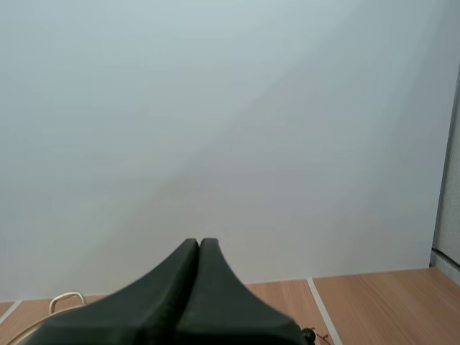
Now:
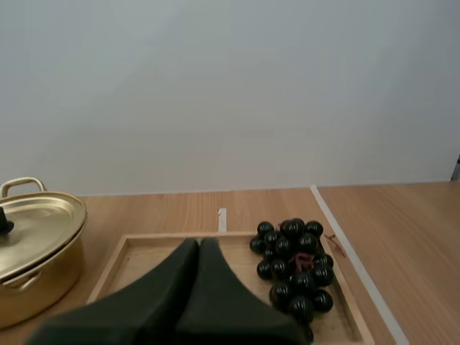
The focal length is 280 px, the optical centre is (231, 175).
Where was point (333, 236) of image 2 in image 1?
[327, 335]
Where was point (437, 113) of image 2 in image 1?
[406, 214]
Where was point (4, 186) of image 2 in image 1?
[53, 302]
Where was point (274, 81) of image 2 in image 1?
[269, 198]
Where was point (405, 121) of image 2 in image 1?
[381, 222]
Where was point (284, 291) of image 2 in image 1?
out of view
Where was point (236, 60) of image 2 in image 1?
[238, 185]
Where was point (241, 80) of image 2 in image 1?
[242, 199]
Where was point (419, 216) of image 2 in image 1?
[401, 310]
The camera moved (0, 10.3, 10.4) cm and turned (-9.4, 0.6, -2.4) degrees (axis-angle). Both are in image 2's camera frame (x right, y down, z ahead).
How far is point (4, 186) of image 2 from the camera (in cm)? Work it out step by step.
Match in image 1: (53, 302)
Lens distortion: small
Corrected for the turn = (53, 302) rotated by (9.4, -0.6, 2.4) degrees = (55, 244)
Shift in y = 244 - 186 = 58 px
Pixels from centre = 244 - 175 = 69 px
Depth = (focal length * move down - pixels from centre * move ahead) / shift = (280 * 10.3 - 69 * 10.4) / 58 = (2884 - 717.6) / 58 = 2166.4 / 58 = 37.4 cm
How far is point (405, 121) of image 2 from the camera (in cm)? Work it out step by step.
Match in image 1: (381, 222)
Lens distortion: small
Corrected for the turn = (381, 222) rotated by (9.4, -0.6, 2.4) degrees = (374, 182)
Shift in y = 182 - 121 = 61 px
Pixels from centre = 182 - 175 = 7 px
Depth = (focal length * move down - pixels from centre * move ahead) / shift = (280 * 10.3 - 7 * 10.4) / 61 = (2884 - 72.8) / 61 = 2811.2 / 61 = 46.1 cm
